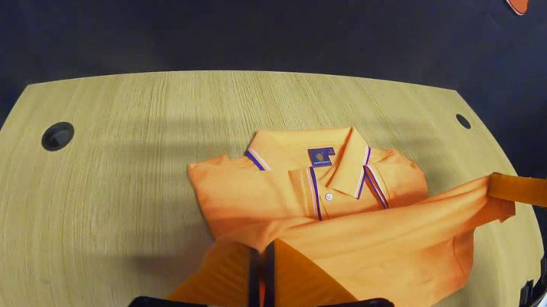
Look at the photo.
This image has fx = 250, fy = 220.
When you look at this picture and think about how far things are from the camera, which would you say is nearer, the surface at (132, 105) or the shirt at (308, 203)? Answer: the shirt at (308, 203)
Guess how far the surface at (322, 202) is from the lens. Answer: around 27.6 centimeters
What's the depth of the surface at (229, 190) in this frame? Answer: around 26.2 centimeters
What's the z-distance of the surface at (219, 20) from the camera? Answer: around 30.0 centimeters
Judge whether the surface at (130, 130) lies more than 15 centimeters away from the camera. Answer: yes
